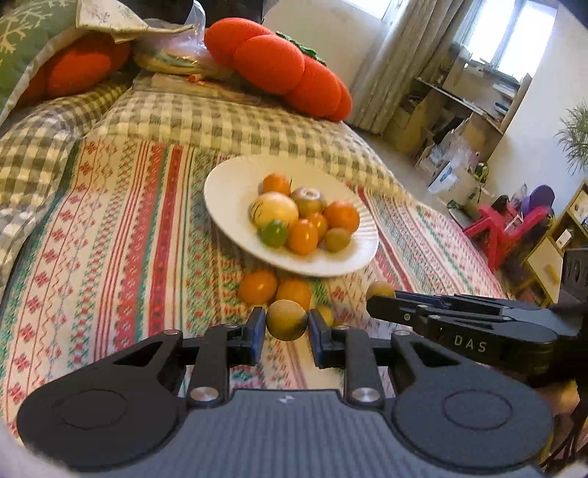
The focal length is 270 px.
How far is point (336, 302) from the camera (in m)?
0.301
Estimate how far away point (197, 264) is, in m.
0.265
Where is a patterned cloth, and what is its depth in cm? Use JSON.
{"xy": [127, 257], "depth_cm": 23.9}
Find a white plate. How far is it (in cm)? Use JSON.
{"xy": [231, 185], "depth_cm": 32.4}
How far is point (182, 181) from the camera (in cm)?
34.0
